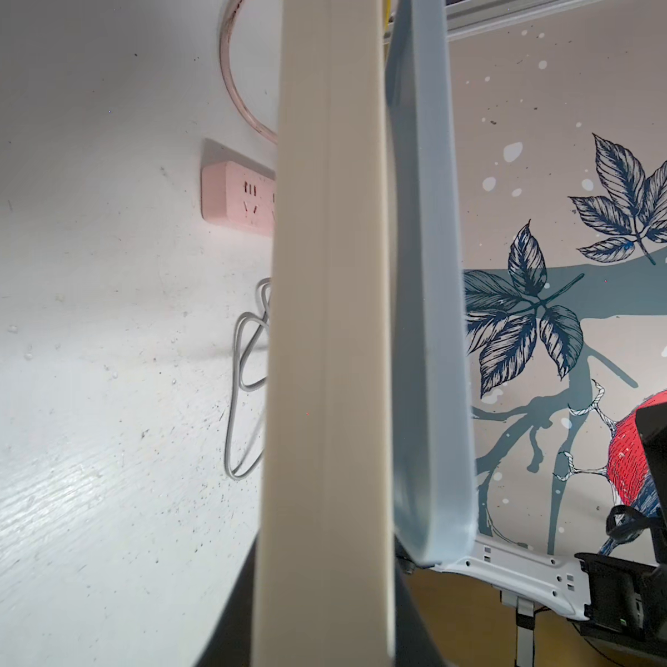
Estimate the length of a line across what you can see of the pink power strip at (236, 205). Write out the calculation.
Real size ≈ 4.7 cm
Opposite edges: (231, 227), (245, 167)
Size in the image = √((245 − 231)² + (227 − 167)²) = 62 px
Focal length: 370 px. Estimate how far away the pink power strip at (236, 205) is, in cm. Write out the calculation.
Depth = focal length × real size / size in the image = 370 × 4.7 / 62 = 28.0 cm
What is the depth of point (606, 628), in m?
0.453
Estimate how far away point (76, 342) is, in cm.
21.2
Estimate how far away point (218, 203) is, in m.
0.289
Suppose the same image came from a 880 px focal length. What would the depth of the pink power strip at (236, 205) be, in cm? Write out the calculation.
Depth = focal length × real size / size in the image = 880 × 4.7 / 62 = 66.7 cm
